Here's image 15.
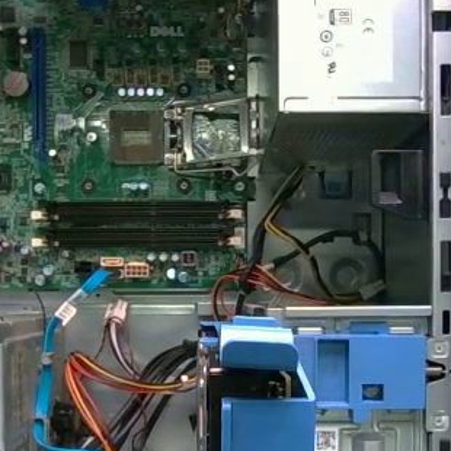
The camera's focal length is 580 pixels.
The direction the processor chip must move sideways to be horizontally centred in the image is right.
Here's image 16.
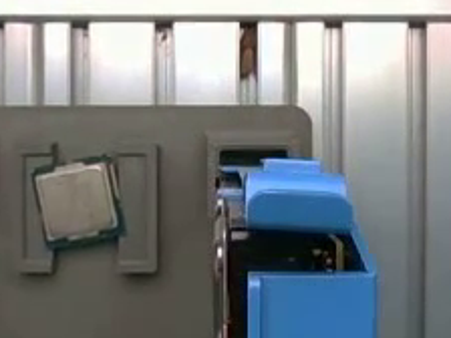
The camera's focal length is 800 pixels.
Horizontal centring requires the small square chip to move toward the right.
